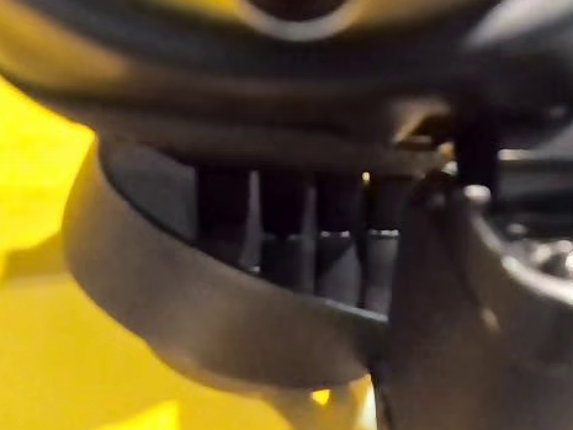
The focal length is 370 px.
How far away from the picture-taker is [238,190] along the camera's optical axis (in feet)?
0.31

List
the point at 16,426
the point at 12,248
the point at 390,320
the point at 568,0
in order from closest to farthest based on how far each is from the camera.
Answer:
the point at 568,0
the point at 390,320
the point at 16,426
the point at 12,248

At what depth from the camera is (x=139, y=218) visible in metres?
0.09

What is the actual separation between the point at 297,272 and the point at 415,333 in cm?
4.2

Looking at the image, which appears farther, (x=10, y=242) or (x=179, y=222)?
(x=10, y=242)

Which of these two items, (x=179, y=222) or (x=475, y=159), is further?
(x=179, y=222)

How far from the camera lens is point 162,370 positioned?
0.365 feet

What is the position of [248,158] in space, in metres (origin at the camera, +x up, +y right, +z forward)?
(0.012, -0.008, 0.077)

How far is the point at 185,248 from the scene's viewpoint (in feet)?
0.28

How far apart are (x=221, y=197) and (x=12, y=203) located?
94mm

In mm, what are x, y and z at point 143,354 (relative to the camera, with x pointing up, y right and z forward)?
(-42, -42, 113)

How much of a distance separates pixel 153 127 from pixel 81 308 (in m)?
0.08

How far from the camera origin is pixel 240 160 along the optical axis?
8.0cm

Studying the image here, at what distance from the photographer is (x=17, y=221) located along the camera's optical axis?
0.445ft

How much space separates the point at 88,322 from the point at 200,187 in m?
0.06

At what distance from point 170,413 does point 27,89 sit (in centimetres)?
8.7

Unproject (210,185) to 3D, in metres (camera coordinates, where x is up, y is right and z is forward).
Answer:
(0.007, -0.019, 0.094)

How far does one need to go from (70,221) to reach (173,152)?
0.145 feet

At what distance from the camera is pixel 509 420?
4.8cm

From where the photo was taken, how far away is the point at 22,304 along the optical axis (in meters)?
0.11

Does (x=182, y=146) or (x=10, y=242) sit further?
(x=10, y=242)

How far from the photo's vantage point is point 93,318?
117 mm

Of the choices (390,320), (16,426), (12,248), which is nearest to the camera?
(390,320)
